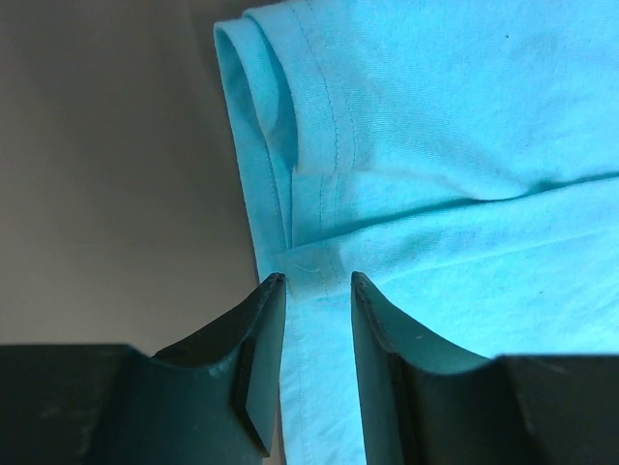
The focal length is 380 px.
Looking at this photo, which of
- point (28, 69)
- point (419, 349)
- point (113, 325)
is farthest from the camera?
point (113, 325)

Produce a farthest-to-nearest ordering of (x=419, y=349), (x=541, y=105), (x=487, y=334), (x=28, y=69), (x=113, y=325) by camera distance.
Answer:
1. (x=487, y=334)
2. (x=113, y=325)
3. (x=541, y=105)
4. (x=28, y=69)
5. (x=419, y=349)

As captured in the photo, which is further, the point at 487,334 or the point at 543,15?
the point at 487,334

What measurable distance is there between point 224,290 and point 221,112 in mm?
78

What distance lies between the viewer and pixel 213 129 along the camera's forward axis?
0.138 metres

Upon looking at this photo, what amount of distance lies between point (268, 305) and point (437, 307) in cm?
11.2

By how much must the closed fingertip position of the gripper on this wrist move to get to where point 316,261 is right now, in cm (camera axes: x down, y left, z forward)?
(-0.7, 0.0, 1.4)

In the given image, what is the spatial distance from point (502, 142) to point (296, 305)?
0.113 meters

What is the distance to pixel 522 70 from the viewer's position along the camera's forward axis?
14.1 cm

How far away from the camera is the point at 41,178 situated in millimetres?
138

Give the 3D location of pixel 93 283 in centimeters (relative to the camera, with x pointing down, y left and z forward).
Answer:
(2.1, 9.5, 16.0)

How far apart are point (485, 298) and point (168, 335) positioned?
0.158 metres

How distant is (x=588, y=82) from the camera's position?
147 millimetres

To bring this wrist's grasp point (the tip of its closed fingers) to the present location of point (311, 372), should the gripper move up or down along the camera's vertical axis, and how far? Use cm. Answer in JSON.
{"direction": "down", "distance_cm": 5.4}

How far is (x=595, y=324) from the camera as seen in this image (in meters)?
0.215

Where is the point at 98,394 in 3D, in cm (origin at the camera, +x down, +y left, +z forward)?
(1.4, 1.9, 3.2)

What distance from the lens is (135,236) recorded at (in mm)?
153

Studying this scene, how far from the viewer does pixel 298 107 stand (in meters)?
0.129

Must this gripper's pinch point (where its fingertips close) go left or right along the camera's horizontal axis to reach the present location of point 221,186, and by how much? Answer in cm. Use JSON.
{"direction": "left", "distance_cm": 3.8}

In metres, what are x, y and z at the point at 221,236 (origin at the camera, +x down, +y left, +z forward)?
(0.002, 0.039, 0.159)

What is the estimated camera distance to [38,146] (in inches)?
5.24

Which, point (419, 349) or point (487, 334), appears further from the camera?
point (487, 334)

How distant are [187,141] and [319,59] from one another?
56 millimetres

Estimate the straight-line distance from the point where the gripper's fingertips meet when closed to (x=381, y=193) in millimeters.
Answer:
45

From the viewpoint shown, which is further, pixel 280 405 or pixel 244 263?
pixel 280 405

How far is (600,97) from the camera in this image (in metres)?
0.150

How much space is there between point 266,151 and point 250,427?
99mm
